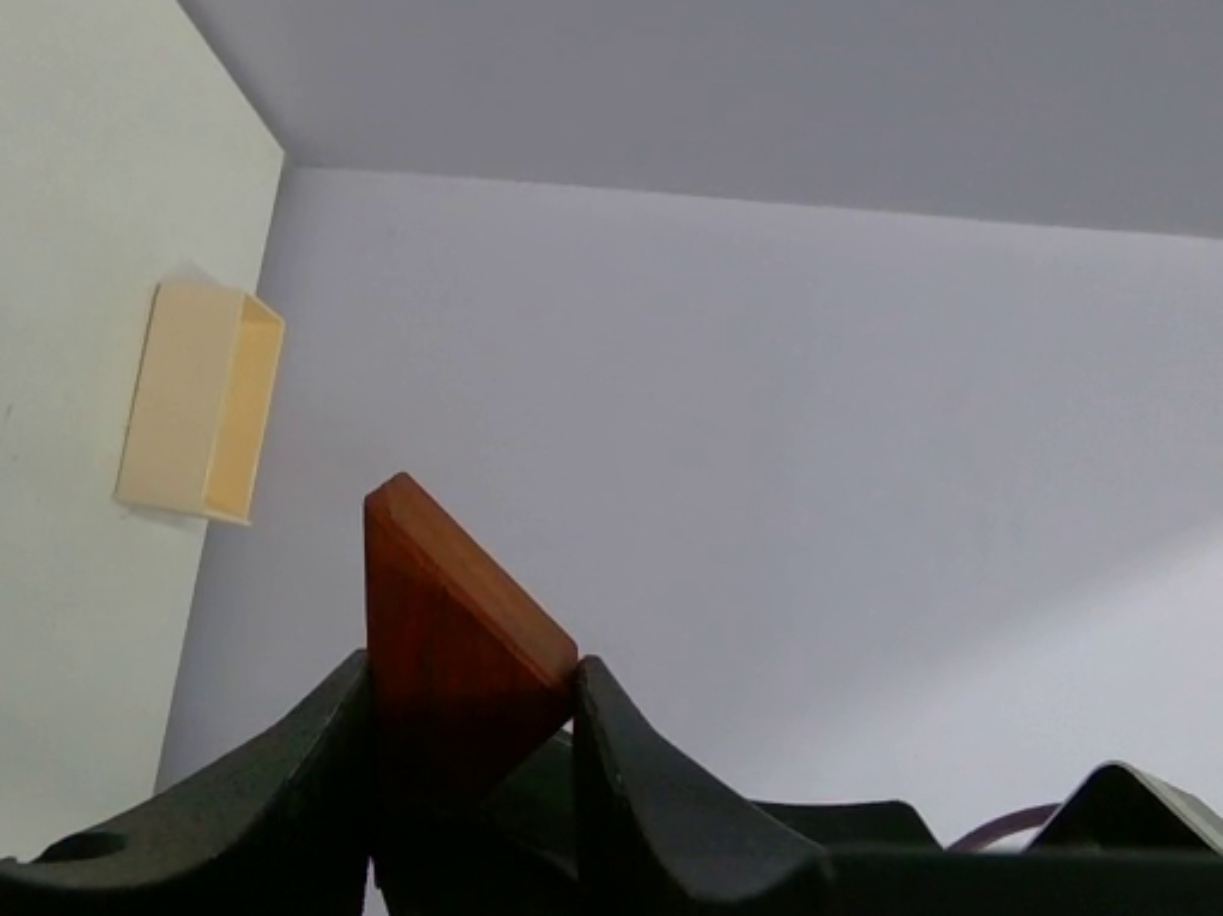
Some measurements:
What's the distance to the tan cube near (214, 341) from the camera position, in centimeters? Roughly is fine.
Its depth is about 68cm.
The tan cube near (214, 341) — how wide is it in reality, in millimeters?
Looks like 99mm.
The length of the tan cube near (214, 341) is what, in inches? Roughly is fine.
6in.
